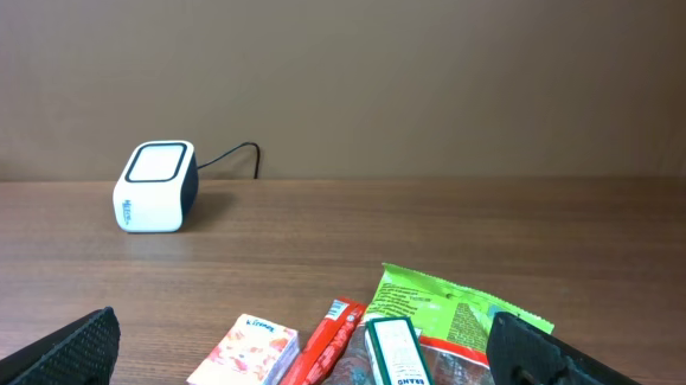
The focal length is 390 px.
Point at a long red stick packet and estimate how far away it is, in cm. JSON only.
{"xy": [311, 369], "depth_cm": 28.1}
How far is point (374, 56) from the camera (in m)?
0.548
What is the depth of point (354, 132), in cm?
60.1
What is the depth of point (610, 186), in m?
0.559
